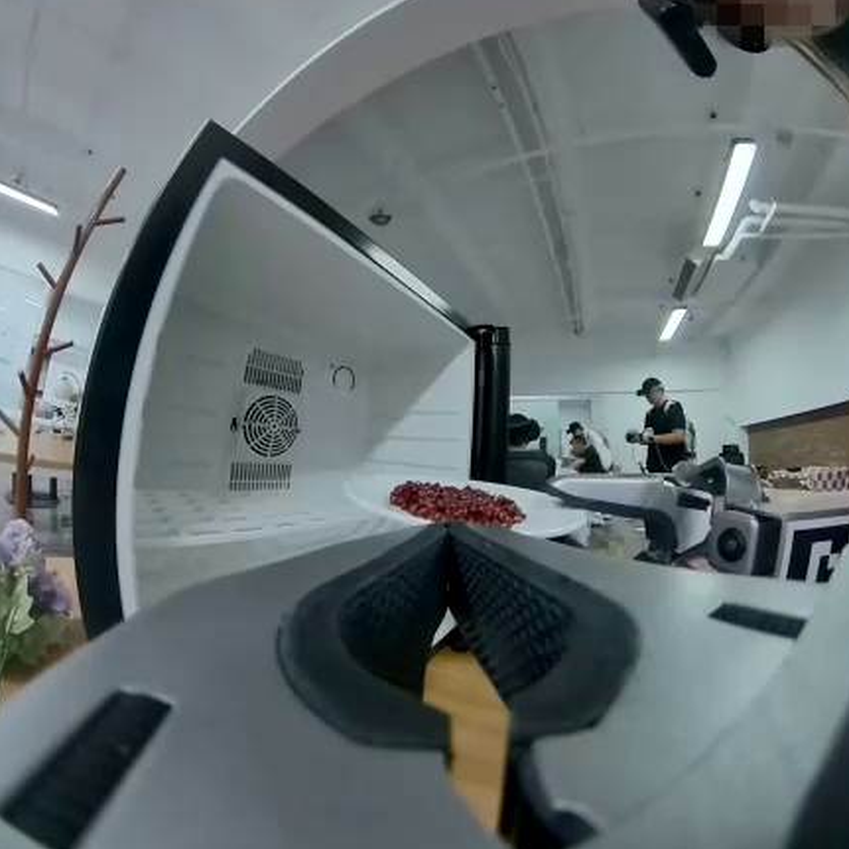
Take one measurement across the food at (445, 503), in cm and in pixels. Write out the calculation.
True span ~ 8.2 cm
Endpoints: (390, 496), (525, 514)
Apparent span = sqrt((525 - 390)**2 + (514 - 496)**2) = 136 px
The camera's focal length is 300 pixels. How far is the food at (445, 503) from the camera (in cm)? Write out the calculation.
Distance from the camera = focal length * true span / apparent span = 300 * 8.2 / 136 = 18.1 cm
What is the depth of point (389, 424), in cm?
47.4
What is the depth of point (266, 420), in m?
0.356
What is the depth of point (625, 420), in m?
4.685
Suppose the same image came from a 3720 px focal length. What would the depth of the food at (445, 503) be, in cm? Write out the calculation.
Distance from the camera = focal length * true span / apparent span = 3720 * 8.2 / 136 = 224.3 cm
